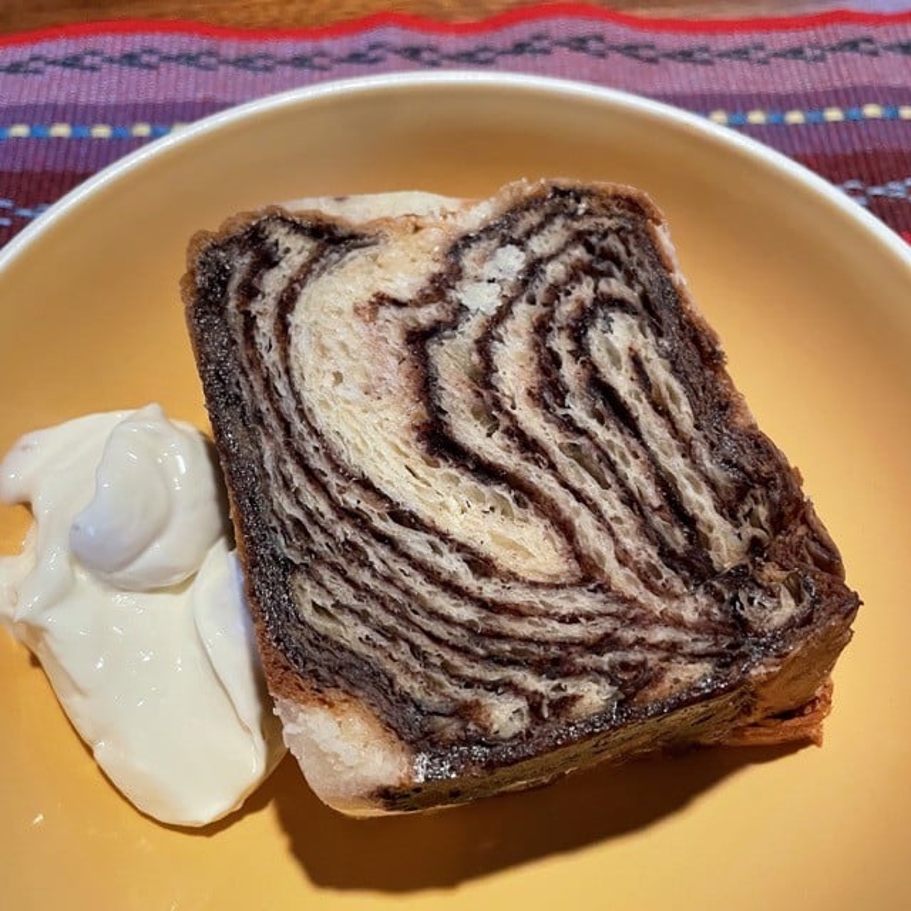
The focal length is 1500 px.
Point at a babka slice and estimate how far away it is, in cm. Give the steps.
Position in the image: (503, 494)
Edge pixels: (235, 221), (736, 739)
Apparent span = sqrt((736 - 235)**2 + (739 - 221)**2) = 721 px
Actual span ~ 12.0 cm
Depth = focal length * actual span / apparent span = 1500 * 12.0 / 721 = 25.0 cm
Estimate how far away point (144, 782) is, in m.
0.252
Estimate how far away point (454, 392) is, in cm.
25.8
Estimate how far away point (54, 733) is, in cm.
25.9
